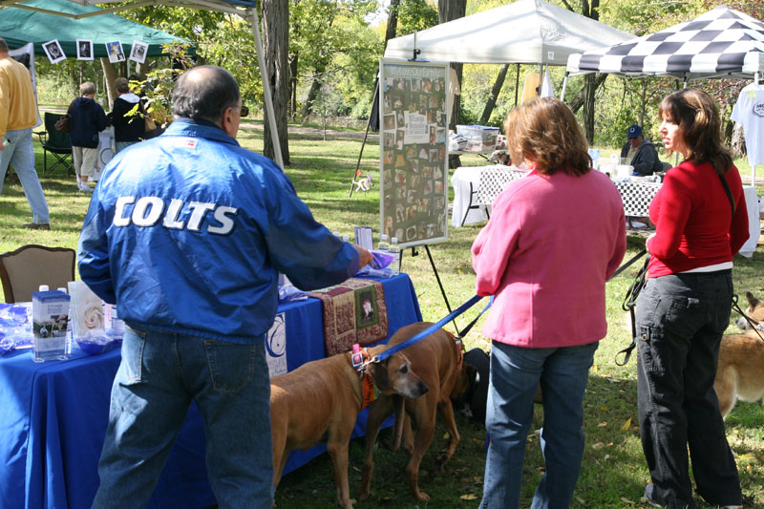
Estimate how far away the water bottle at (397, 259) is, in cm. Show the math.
Opposite edges: (394, 237), (395, 274)
True size ≈ 22.2 cm
Size in the image = sqrt((395 - 394)^2 + (274 - 237)^2) = 37 px
Focal length ≈ 710 px
Depth = focal length * true size / size in the image = 710 * 22.2 / 37 = 426.0 cm
